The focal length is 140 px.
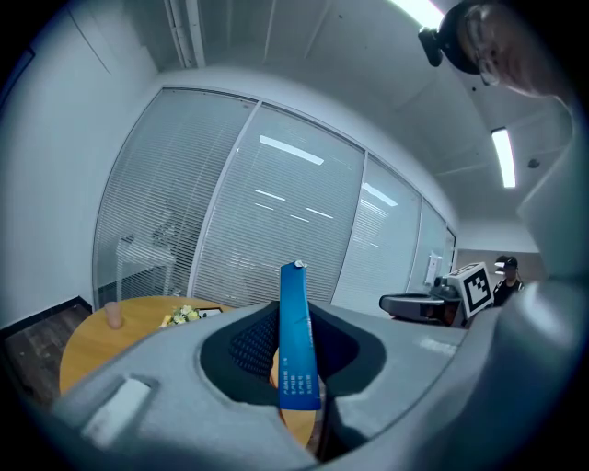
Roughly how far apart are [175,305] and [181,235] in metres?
0.468

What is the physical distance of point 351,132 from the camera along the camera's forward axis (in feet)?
3.863

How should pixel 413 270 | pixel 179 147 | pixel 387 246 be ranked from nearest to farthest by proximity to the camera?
pixel 179 147
pixel 387 246
pixel 413 270

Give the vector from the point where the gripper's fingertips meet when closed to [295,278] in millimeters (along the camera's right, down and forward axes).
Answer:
(-6, -19, -6)

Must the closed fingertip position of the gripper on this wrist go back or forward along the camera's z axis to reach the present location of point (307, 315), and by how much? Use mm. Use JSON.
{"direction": "back", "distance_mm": 27}

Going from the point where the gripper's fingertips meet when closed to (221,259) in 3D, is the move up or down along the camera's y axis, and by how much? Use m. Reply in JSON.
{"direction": "down", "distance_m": 0.126}

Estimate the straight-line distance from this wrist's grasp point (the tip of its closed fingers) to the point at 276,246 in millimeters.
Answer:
885

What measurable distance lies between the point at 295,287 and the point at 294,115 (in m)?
1.426

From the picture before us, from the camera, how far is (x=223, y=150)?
34.50 inches

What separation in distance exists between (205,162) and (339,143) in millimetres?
1145

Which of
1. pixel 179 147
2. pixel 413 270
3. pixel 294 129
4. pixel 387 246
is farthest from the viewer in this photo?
pixel 413 270

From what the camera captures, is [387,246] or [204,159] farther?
[387,246]

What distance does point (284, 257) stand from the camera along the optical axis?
100.1cm

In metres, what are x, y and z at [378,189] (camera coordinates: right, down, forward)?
(0.871, -0.458, 1.248)

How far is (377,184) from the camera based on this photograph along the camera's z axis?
124.7 centimetres

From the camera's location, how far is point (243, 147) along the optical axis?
913 mm

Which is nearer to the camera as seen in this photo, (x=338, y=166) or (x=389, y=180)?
(x=338, y=166)

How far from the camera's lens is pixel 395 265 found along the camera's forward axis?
131.4 cm

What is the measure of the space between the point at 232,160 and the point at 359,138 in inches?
49.74

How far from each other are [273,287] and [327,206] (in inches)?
29.64

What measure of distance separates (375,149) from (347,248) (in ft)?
3.817

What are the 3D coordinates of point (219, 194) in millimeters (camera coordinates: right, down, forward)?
(-507, -272, 876)

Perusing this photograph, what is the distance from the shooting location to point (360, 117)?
4.033 feet

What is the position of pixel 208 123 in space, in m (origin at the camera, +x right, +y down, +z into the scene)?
(-0.675, -0.882, 0.833)

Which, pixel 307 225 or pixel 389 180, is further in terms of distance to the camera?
pixel 389 180

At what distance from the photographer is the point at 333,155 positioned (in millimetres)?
1109

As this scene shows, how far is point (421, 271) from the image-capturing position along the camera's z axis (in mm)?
1486
